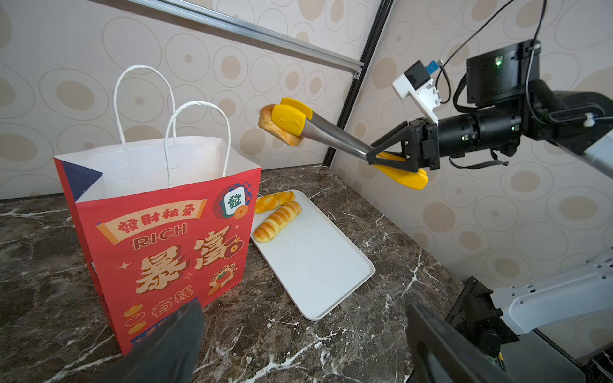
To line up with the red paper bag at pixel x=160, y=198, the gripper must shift left.
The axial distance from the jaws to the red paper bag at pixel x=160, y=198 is 13 centimetres.
